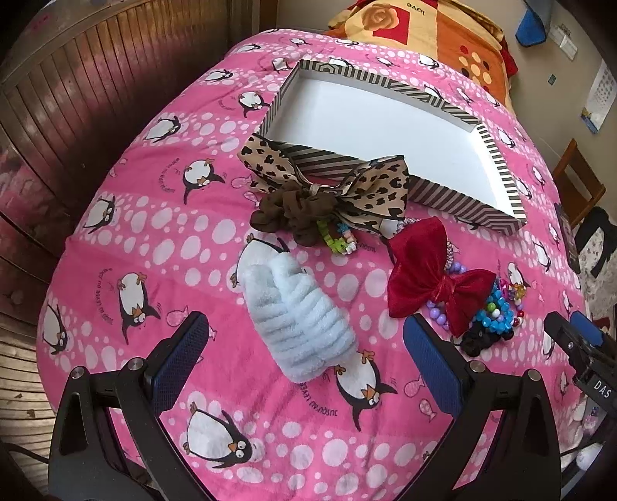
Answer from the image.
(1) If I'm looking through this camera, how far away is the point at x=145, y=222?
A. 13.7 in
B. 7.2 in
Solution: B
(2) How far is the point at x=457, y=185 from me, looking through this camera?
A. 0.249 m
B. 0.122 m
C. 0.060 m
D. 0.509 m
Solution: A
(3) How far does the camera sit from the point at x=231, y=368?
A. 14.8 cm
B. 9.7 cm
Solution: A
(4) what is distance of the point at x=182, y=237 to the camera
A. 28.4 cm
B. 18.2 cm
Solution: B
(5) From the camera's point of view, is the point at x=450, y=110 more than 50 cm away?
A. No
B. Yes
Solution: A
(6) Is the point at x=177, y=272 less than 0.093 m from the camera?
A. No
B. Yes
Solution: A
